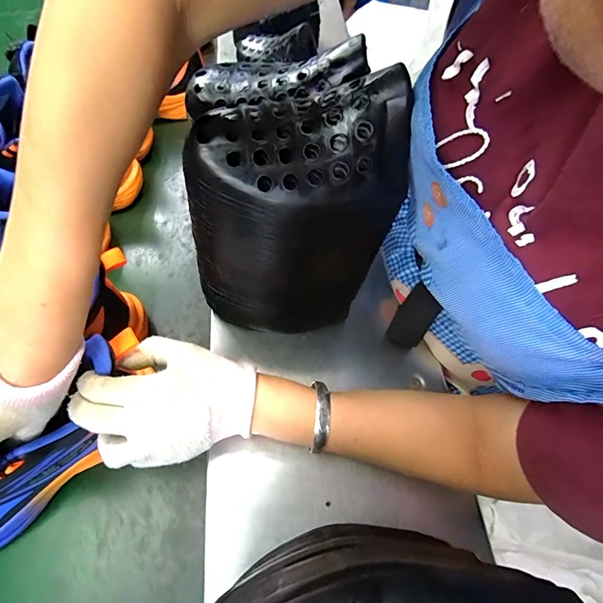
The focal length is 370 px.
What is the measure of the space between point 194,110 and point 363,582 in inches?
13.16

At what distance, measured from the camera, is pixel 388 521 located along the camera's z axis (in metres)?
0.305

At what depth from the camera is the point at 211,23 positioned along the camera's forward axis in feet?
0.706

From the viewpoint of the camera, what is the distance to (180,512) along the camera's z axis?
0.317m

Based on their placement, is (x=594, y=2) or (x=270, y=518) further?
(x=270, y=518)

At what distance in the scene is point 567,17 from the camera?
0.079 meters

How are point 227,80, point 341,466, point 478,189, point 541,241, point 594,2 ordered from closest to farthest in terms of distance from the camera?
point 594,2
point 541,241
point 478,189
point 227,80
point 341,466

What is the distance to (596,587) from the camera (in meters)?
0.578

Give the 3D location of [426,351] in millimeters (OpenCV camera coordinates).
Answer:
(132, 55, 395)

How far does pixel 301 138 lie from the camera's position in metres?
0.239

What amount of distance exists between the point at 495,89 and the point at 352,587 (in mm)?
231

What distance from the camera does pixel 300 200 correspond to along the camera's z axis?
24.5cm

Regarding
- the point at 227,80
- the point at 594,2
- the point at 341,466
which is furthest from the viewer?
the point at 341,466

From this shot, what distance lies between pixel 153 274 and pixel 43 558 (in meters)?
0.302

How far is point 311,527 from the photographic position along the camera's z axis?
0.299 m

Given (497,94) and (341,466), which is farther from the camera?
(341,466)

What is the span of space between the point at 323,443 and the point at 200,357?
0.123 metres

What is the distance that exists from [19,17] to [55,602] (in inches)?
40.90

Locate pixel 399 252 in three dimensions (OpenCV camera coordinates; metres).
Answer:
(0.097, -0.048, 0.376)

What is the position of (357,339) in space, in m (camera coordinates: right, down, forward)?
(0.060, 0.043, 0.402)

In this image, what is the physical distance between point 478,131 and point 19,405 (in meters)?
0.308

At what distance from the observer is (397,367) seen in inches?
15.18
